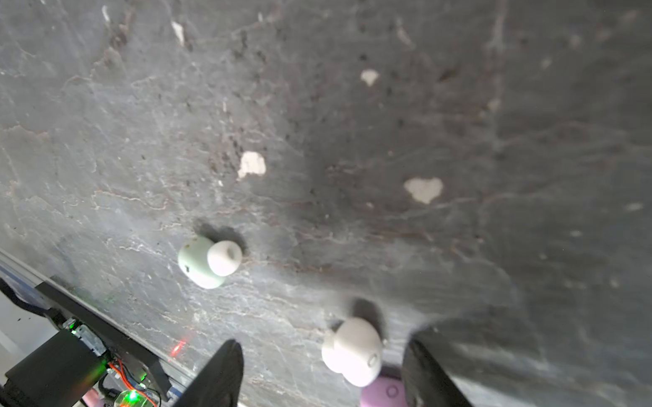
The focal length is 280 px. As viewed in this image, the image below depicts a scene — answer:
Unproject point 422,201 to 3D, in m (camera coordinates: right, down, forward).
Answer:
(0.023, -0.001, 0.069)

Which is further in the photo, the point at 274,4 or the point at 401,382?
the point at 401,382

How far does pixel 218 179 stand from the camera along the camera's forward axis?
99 millimetres

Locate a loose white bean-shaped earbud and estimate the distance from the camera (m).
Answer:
(352, 351), 0.091 m

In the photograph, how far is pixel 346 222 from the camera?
8.3cm

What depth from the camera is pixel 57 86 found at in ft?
0.380

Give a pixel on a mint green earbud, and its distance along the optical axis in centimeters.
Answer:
(201,261), 10.8 centimeters

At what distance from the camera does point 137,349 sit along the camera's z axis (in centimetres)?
26.2

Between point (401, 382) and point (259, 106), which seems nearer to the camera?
point (259, 106)

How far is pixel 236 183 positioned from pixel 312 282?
4.3 centimetres

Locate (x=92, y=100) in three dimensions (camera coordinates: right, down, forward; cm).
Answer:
(-9.2, -3.9, 11.0)

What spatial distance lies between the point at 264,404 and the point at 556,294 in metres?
0.189

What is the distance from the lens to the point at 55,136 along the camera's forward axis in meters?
0.139

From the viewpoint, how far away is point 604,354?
0.221 ft

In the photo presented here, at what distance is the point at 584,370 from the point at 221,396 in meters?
0.093

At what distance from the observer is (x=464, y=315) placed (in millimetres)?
80

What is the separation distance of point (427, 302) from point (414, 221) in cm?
2.6

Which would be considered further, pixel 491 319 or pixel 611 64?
pixel 491 319

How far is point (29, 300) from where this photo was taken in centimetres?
38.7
